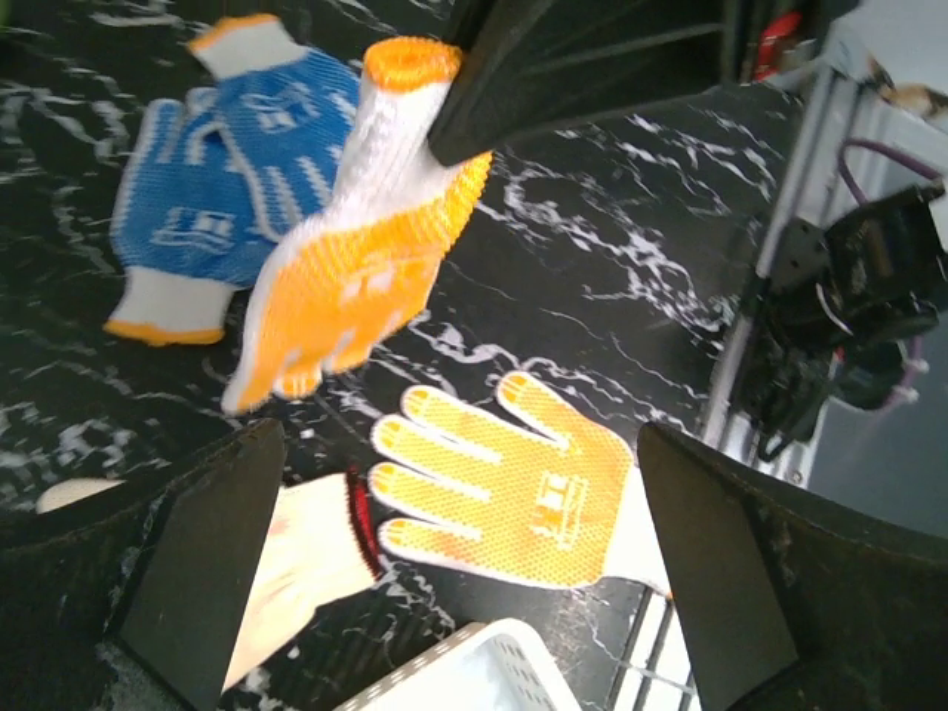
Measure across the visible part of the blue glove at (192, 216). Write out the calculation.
Physical size: about 9.8 cm
Edge pixels: (115, 213), (254, 219)
Size in pixels = sqrt((254 - 115)^2 + (219 - 213)^2) = 139 px
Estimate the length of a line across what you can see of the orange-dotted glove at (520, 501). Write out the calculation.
Physical size: about 14.3 cm
Edge pixels: (517, 581), (527, 375)
Size in pixels = sqrt((527 - 517)^2 + (581 - 375)^2) = 206 px
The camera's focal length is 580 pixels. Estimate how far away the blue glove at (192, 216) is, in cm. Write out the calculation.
Depth = focal length * physical size / size in pixels = 580 * 9.8 / 139 = 40.9 cm
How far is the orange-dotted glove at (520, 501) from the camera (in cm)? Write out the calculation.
Depth = focal length * physical size / size in pixels = 580 * 14.3 / 206 = 40.3 cm
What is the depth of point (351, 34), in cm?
50.3
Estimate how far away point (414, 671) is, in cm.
31.4
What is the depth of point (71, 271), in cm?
40.2
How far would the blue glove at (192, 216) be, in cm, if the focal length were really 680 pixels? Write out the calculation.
Depth = focal length * physical size / size in pixels = 680 * 9.8 / 139 = 47.9 cm
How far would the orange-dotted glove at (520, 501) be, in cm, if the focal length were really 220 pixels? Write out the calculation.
Depth = focal length * physical size / size in pixels = 220 * 14.3 / 206 = 15.3 cm
